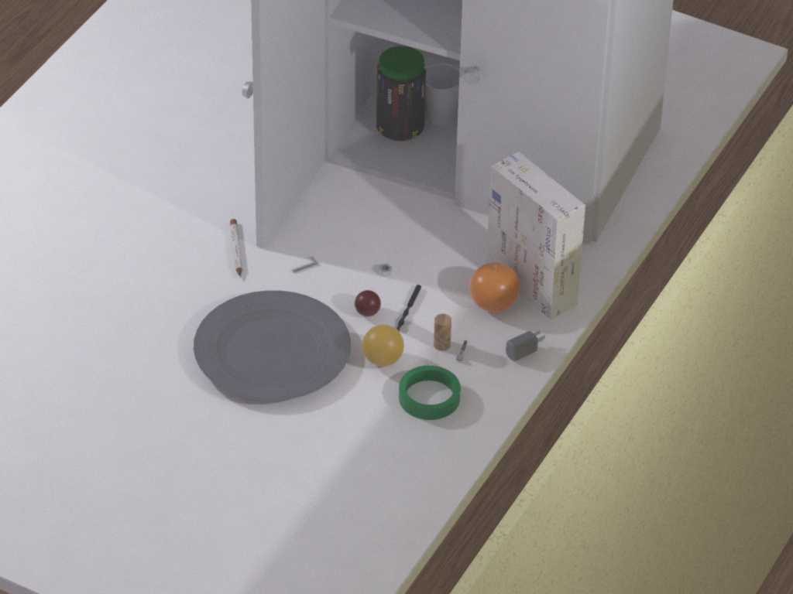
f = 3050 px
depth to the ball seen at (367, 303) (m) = 4.9
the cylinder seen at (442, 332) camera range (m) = 4.8
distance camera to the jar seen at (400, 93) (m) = 5.1
